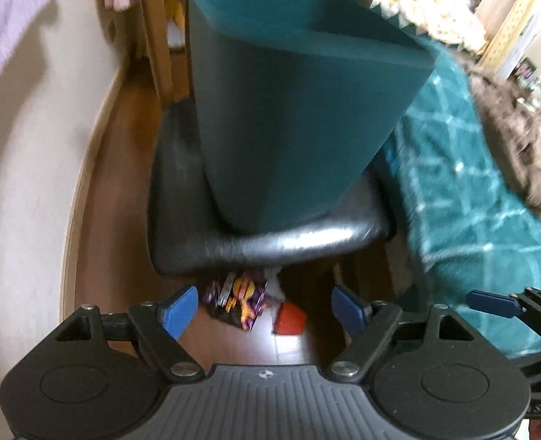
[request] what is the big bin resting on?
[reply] a black padded seat
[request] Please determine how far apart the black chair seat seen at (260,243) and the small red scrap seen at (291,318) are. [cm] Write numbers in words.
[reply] forty-six centimetres
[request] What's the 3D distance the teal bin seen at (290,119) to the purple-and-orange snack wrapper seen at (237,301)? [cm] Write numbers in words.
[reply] sixty-seven centimetres
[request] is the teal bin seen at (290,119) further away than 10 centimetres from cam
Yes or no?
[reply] yes
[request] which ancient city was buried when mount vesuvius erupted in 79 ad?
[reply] pompeii was buried by the eruption, along with nearby herculaneum.
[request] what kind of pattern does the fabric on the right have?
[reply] a plaid check pattern
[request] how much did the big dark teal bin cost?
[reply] i can't tell what it cost from a photo.
